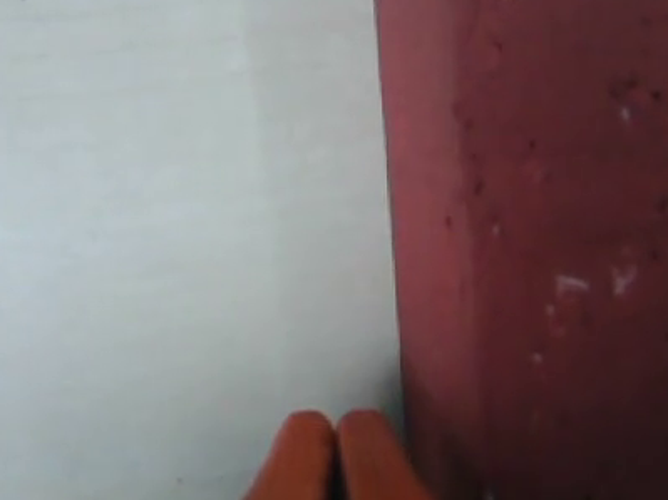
Question: whats closer to the camera the spot at (521, 370) or the spot at (196, 223)
A) the spot at (521, 370) B) the spot at (196, 223)
Answer: A

Question: Where along the depth axis is the spot at (102, 37), counting from the camera?
A) 13.8 cm B) 6.4 cm C) 1.4 cm D) 3.0 cm
Answer: A

Question: What is the range offset of the spot at (315, 288) behind the spot at (618, 258)?
A) 2.6 cm B) 4.7 cm
Answer: B

Question: How far does the camera sit from the spot at (657, 435)?
A) 5.5 cm B) 10.0 cm C) 18.1 cm
Answer: B

Question: Estimate depth: the spot at (377, 158).
A) 4.5 cm B) 14.6 cm C) 8.1 cm
Answer: B

Question: Measure the straight-line distance from the spot at (521, 370) to the spot at (657, 435).
A) 2.9 cm B) 1.8 cm
Answer: B

